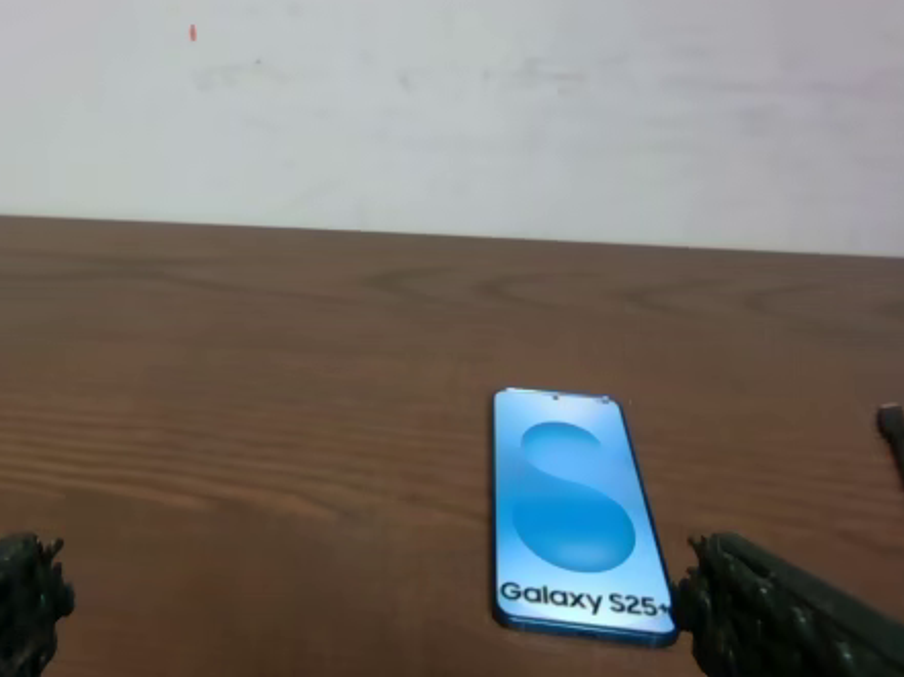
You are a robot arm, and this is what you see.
Operator: How far should I advance the hand so its fingertips are level with the phone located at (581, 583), in cm? Roughly is fine.
Robot: About 13 cm
Operator: Horizontal alignment with the phone requires moving which way, left or right?
Robot: Right
Operator: What up/down adjustment of the end effector, in its own frame, centers it on the phone, in cm? Roughly is fine.
Robot: 14 cm down
